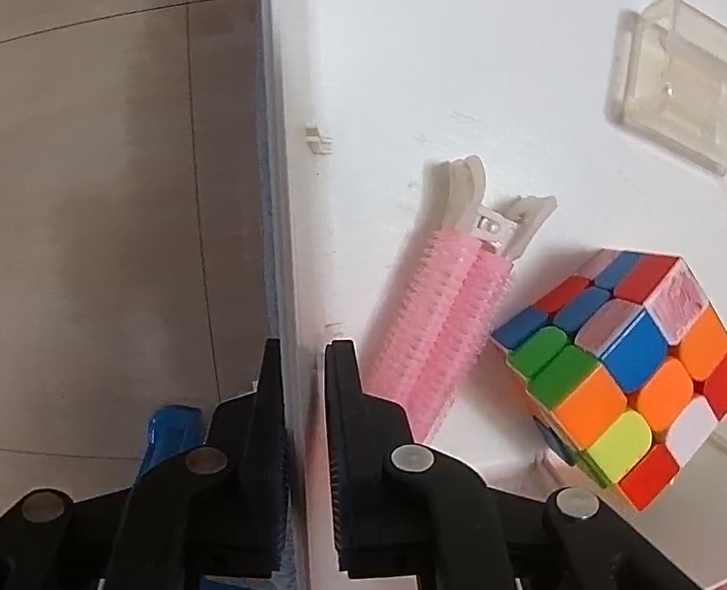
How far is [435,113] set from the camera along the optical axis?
0.196 m

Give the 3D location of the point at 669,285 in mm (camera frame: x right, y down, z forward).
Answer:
(103, 0, 157)

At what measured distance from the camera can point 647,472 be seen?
0.169m

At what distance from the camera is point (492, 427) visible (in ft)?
0.742

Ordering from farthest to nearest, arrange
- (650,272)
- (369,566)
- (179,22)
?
(179,22) > (650,272) > (369,566)

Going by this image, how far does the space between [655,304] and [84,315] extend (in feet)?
3.461

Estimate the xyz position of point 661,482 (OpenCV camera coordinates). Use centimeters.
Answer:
(11.5, 7.5, 17.2)

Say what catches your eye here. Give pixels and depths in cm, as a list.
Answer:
- puzzle cube [625,373]: 15.9 cm

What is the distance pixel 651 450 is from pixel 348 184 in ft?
0.498

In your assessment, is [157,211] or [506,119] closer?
[506,119]

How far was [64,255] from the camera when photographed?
37.57 inches

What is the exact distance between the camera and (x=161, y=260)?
38.49 inches

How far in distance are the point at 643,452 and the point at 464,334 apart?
0.268 ft

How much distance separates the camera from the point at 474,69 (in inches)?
7.66

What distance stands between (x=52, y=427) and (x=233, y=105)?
2.645 feet

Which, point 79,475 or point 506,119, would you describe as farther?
point 79,475

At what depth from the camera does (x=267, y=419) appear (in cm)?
9.4

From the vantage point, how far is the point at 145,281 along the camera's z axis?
3.217ft
